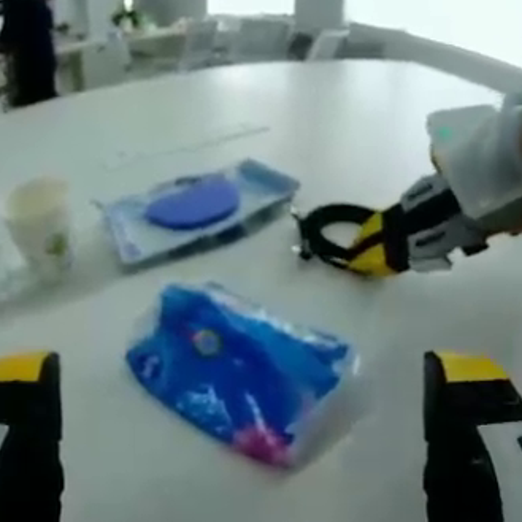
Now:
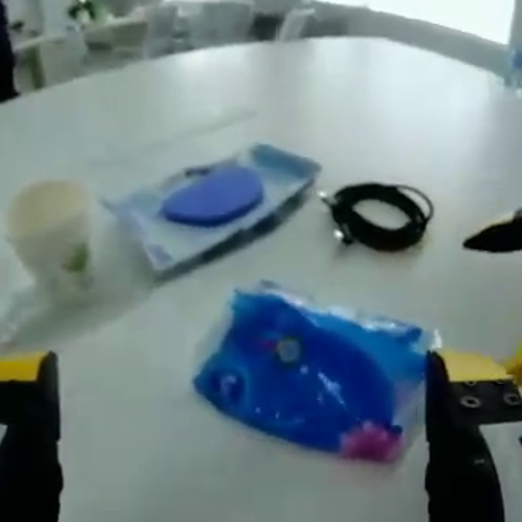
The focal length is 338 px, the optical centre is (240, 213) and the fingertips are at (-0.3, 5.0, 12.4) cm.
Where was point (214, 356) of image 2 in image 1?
[145, 339]
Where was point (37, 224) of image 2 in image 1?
[28, 212]
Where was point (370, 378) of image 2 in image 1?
[275, 382]
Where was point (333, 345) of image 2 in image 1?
[249, 346]
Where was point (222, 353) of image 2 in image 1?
[153, 337]
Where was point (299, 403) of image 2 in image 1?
[212, 395]
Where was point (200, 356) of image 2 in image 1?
[132, 336]
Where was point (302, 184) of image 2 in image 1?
[276, 199]
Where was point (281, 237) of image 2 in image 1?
[247, 246]
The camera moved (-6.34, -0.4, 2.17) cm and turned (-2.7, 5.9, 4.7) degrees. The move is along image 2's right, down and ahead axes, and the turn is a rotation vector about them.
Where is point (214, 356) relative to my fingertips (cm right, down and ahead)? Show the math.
Same point in image 1: (145, 339)
Lens distortion: noticeable, but triangulation still works here
With the camera's turn undone = (145, 339) rotated by (2.7, -5.9, -4.7) degrees = (119, 334)
Shift in x = 119 - 214 = -95 px
Pixels from centre = 119 - 240 = -121 px
Depth = (focal length * move right - pixels from centre * move ahead) / shift = (338 * (-6.34) - (-121) * 2.17) / (-95) = (-2142.92 - (-262.57)) / (-95) = -1880.35 / (-95) = 19.8 cm
Right of the camera: about -1.6 cm
Down from the camera: about 9.0 cm
From the fingertips = (right, down, depth) - fingertips = (-1.6, 9.0, 19.8) - (-0.3, 5.0, 12.4) = (-1.3, 4.0, 7.4) cm
Is that point where the fingertips would close? no
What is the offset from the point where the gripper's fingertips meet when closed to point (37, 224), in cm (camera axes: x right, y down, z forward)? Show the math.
Same point in image 1: (28, 212)
Lens distortion: too large to triangulate
Depth: about 20.4 cm
Right of the camera: about -14.1 cm
Down from the camera: about 0.8 cm
From the fingertips = (right, down, depth) - fingertips = (-14.1, 0.8, 20.4) - (-0.3, 5.0, 12.4) = (-13.8, -4.2, 8.0) cm
Is that point where the fingertips would close? no
